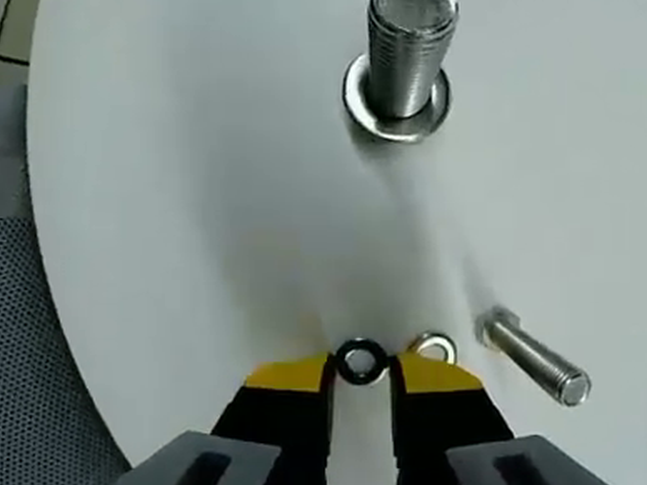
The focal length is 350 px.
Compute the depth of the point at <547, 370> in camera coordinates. 7.3 cm.
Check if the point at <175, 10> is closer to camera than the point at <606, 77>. No.
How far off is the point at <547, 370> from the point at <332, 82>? 12.1 cm.
